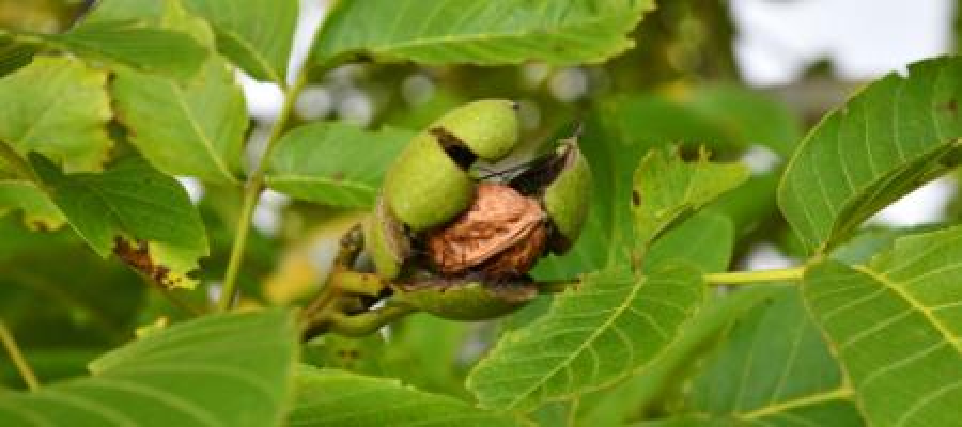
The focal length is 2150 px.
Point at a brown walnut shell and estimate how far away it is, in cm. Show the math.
Position in the image: (492, 235)
Edges: (430, 259), (544, 216)
Size in the image = √((544 − 430)² + (259 − 216)²) = 122 px
Actual size ≈ 3.5 cm
Distance = focal length × actual size / size in the image = 2150 × 3.5 / 122 = 61.7 cm
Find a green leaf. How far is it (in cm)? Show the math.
Position in the image: (588, 338)
Edges: (475, 393), (702, 282)
Size in the image = √((702 − 475)² + (393 − 282)²) = 253 px
Actual size ≈ 7.2 cm
Distance = focal length × actual size / size in the image = 2150 × 7.2 / 253 = 61.2 cm
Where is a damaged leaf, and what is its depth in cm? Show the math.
Position in the image: (131, 216)
Edges: (30, 156), (199, 257)
Size in the image = √((199 − 30)² + (257 − 156)²) = 197 px
Actual size ≈ 6.2 cm
Distance = focal length × actual size / size in the image = 2150 × 6.2 / 197 = 67.7 cm
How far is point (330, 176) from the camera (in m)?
0.761
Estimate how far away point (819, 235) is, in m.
0.650
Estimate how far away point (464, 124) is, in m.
0.616
